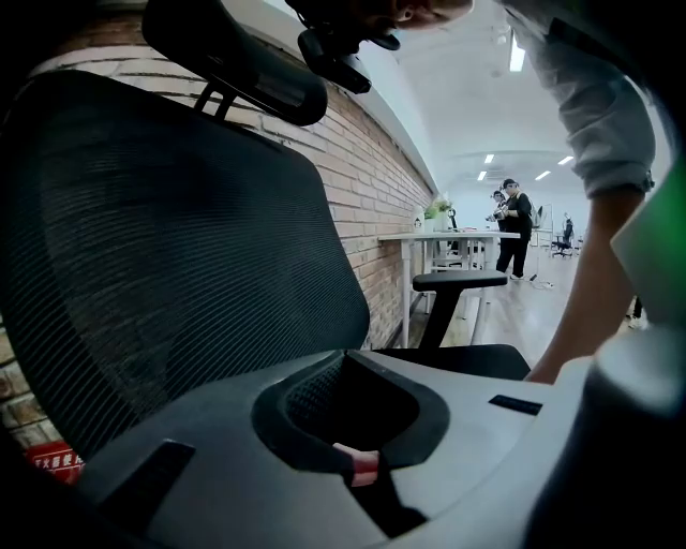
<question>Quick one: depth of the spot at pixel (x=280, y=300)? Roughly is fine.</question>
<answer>21 cm, roughly.</answer>
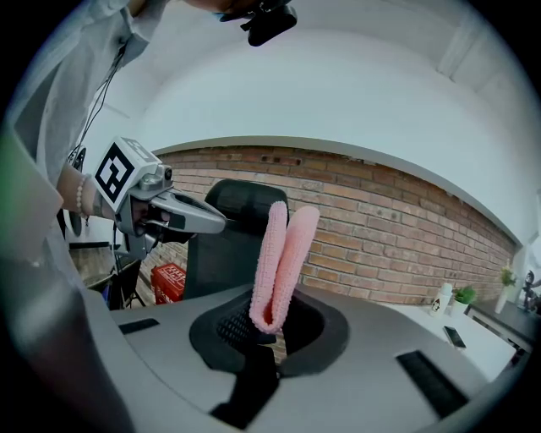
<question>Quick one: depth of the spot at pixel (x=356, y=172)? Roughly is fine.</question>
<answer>59 cm, roughly.</answer>
